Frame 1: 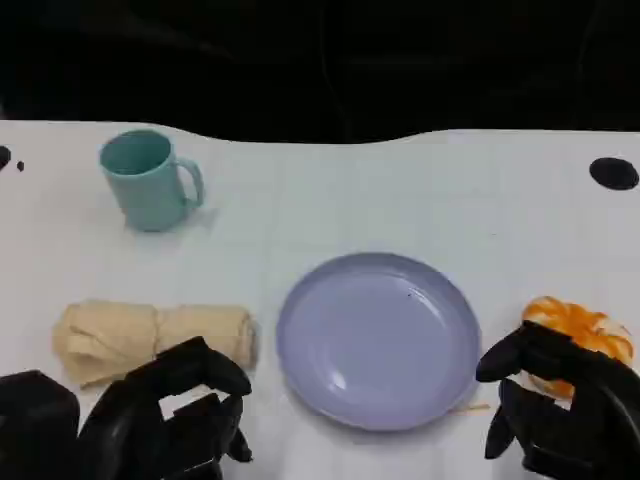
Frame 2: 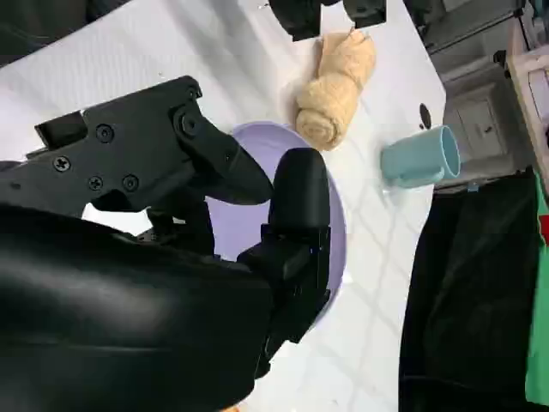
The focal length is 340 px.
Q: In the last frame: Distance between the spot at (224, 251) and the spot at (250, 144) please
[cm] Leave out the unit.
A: 10.1
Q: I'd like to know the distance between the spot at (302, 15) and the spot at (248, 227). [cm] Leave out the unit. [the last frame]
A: 17.9
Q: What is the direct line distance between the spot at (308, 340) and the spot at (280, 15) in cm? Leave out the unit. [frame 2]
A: 29.4
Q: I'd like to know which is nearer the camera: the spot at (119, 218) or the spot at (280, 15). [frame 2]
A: spot at (119, 218)
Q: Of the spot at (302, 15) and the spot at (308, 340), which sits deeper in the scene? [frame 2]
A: spot at (308, 340)
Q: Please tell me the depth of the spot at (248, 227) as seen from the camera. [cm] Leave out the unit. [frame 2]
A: 29.1
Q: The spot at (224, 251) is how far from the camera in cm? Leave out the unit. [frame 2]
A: 27.1
